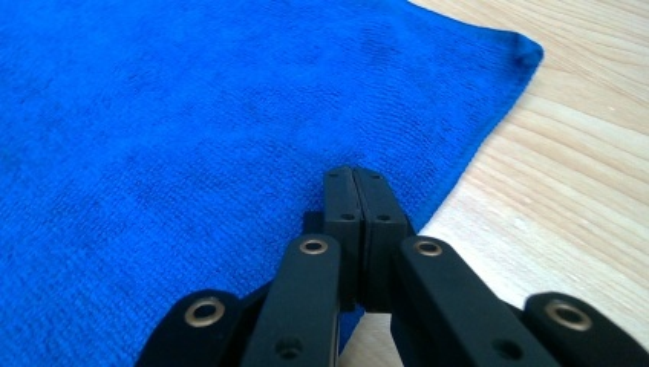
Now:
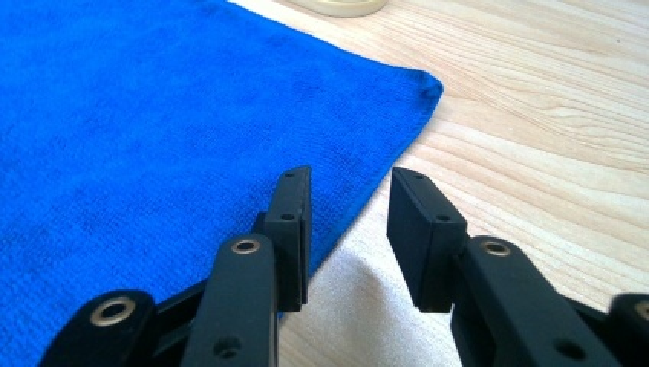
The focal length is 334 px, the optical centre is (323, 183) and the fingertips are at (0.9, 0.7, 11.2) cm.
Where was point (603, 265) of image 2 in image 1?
out of view
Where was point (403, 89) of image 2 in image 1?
[488, 54]
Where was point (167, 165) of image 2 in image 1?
[225, 132]
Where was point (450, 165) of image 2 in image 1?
[542, 149]
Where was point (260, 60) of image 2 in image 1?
[322, 13]
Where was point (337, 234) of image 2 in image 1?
[420, 224]
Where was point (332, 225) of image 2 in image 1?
[414, 213]
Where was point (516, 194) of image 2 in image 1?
[620, 188]
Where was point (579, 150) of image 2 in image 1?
out of view
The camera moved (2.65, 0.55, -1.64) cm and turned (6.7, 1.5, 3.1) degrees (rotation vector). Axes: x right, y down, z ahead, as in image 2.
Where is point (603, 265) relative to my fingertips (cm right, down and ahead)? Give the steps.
Match in image 1: out of view, so can't triangulate
Depth by eye ≈ 12.8 cm
Right of the camera ≈ 10.9 cm
Down from the camera ≈ 3.2 cm
Offset = (right, down, depth) - fingertips = (10.9, 3.2, 12.8) - (0.9, 0.7, 11.2) = (10.0, 2.5, 1.6) cm
Would the fingertips close on that exact spot? no
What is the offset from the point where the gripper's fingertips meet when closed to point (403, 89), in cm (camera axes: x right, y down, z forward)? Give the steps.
Match in image 1: (488, 54)
Lens distortion: small
Without the rotation = (488, 54) rotated by (-6.7, -1.5, -3.1) degrees = (465, 90)
Parallax in x = 465 - 403 = 62 px
Pixels from centre = 465 - 323 = 142 px
Depth = (focal length * move right - pixels from centre * move ahead) / parallax = (334 * 2.65 - 142 * (-1.64)) / 62 = (885.1 - (-232.88)) / 62 = 1117.98 / 62 = 18.0 cm
Right of the camera = (x - centre x) * depth / focal length = (403 - 323) * 18.0 / 334 = 4.3 cm
Down from the camera = (y - centre y) * depth / focal length = (89 - 183) * 18.0 / 334 = -5.1 cm
Offset = (right, down, depth) - fingertips = (4.3, -5.1, 18.0) - (0.9, 0.7, 11.2) = (3.4, -5.8, 6.8) cm
Would the fingertips close on that exact spot? no
